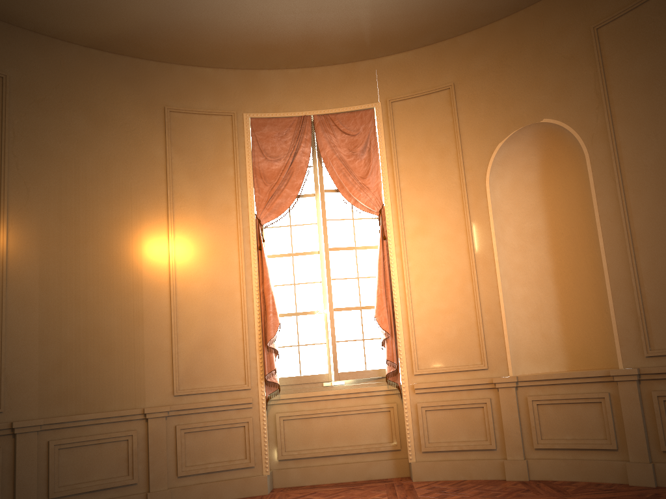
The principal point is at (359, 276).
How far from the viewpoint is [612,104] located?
188 inches

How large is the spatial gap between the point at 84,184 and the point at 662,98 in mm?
4894

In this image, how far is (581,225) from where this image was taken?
5325 millimetres

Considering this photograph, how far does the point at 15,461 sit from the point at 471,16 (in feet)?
17.9

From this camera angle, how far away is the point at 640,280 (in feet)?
14.9

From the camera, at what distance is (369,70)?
6044mm

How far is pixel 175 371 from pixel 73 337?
35.8 inches

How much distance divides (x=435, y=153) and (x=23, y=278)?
12.6 ft

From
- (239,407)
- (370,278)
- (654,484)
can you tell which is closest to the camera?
(654,484)

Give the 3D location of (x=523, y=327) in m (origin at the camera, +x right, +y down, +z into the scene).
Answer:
(1.53, 0.48, 5.40)

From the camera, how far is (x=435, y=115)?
18.9ft

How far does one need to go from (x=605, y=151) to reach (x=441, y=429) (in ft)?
9.32

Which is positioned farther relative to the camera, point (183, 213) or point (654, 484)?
point (183, 213)

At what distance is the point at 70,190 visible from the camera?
5.10 m

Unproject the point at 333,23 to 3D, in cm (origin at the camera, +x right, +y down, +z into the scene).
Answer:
(-24, -236, 539)

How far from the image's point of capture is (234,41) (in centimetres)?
554

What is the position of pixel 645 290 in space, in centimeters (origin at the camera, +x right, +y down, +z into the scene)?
(224, 11, 451)

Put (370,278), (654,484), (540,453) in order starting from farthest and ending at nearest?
(370,278) > (540,453) > (654,484)

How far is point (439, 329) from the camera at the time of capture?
18.0ft

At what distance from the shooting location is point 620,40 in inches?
187

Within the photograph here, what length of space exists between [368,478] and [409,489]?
689mm

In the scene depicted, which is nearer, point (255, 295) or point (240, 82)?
point (255, 295)

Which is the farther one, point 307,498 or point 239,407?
point 239,407
